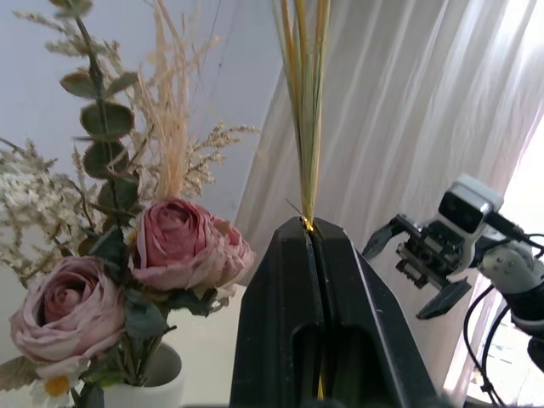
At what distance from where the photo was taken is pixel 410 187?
111.7cm

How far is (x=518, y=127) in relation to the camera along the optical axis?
1.055 metres

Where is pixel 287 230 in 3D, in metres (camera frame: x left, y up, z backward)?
(-0.004, -0.006, -0.083)

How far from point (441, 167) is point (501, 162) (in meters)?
0.185

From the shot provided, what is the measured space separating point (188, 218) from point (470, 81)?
121.9 centimetres

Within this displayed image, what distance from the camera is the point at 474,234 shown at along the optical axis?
0.320 meters

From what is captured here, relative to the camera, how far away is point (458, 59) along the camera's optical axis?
1.075 metres

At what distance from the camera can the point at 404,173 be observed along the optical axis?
1.119m

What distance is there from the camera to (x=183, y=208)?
0.149 meters

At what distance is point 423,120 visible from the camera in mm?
1107

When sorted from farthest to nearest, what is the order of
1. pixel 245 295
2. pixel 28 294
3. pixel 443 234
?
pixel 443 234, pixel 28 294, pixel 245 295

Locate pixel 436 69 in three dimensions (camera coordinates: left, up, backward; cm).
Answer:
(-53.8, 44.9, -109.0)

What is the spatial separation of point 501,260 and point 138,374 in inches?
13.77

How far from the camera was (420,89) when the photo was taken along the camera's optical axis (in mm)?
1103

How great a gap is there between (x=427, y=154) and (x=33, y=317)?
3.855ft

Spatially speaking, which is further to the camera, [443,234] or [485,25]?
[485,25]

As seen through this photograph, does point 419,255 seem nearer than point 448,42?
Yes

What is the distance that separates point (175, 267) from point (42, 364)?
0.066 metres

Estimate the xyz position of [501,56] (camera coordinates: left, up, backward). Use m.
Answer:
(-0.724, 0.472, -1.044)

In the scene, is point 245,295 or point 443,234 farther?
point 443,234

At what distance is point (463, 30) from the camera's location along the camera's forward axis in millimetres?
1063

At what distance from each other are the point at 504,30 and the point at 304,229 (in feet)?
4.315

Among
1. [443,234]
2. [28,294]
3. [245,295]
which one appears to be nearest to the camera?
[245,295]
